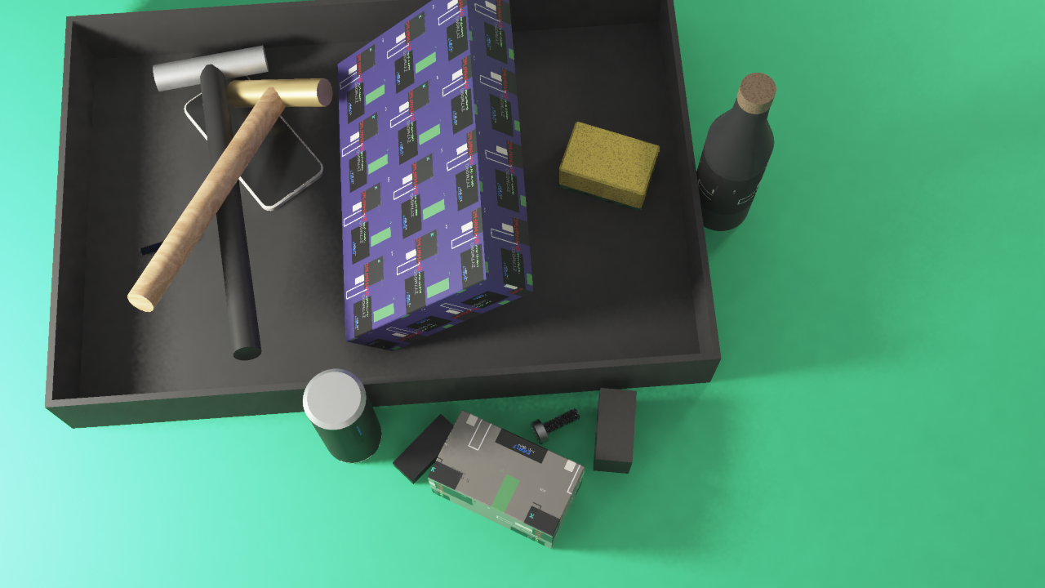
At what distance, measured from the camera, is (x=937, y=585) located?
1.156 metres

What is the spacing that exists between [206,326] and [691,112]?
1.735 ft

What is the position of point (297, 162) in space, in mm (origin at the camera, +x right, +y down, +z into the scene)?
(-225, -131, 1291)

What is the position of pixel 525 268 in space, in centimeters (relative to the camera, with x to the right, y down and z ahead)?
(0.2, -2.2, 110.9)

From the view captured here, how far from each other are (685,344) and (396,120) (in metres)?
0.345

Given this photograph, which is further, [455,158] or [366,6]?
[366,6]

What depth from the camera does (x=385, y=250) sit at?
1.176 meters

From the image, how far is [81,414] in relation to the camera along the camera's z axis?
1.166m

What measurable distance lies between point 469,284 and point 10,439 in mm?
473

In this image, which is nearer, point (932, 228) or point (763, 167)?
point (763, 167)

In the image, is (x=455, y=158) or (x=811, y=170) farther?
(x=811, y=170)

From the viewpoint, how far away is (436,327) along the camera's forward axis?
1.175 meters

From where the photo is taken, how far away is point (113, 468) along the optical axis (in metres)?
1.195

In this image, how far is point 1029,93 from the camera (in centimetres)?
132.8

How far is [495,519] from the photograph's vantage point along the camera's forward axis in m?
1.161

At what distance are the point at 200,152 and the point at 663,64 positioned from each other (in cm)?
48.1

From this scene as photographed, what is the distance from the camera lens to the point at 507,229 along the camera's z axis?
110.8 cm
